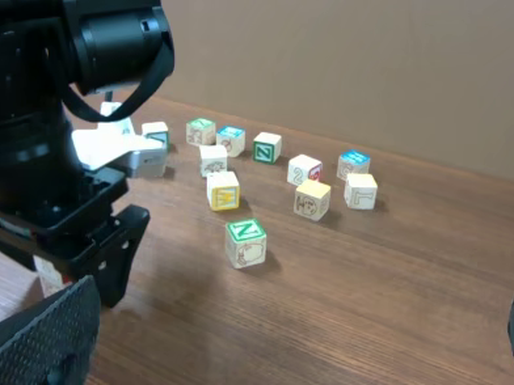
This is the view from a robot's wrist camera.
Could a parallel gripper set to 8 centimetres close around the pale block at (244,232)?
Yes
The pale cube at (314,190) — how wide is it in reality?
About 3.7 centimetres
Give the depth of the pale block at (244,232) relative to the camera.
About 37.8 centimetres
distance from camera to the pale cube at (314,190)?
About 45.9 centimetres
